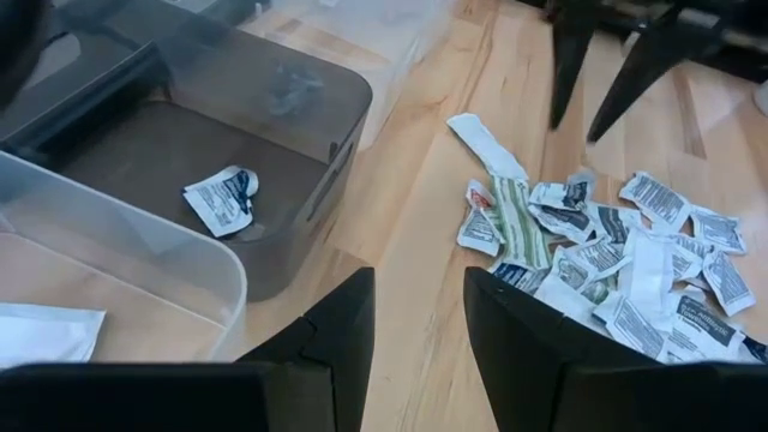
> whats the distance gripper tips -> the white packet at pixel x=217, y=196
Approximately 18.7 cm.
